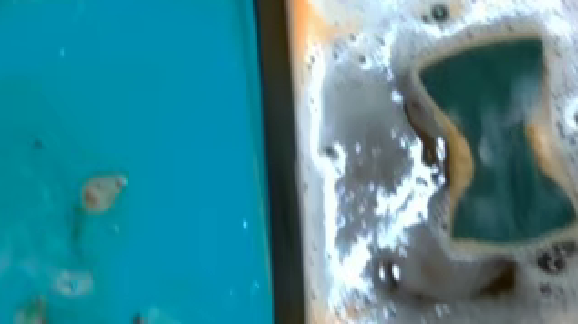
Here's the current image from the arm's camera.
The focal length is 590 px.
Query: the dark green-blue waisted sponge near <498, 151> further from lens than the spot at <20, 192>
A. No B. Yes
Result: A
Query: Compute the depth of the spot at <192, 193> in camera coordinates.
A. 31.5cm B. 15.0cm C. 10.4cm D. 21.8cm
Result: A
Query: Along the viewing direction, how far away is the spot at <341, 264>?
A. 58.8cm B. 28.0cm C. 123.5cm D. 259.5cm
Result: B
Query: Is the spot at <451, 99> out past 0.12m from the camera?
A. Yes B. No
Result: A
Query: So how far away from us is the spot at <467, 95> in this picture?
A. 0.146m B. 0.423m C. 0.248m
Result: C
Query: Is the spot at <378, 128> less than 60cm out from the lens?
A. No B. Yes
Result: B
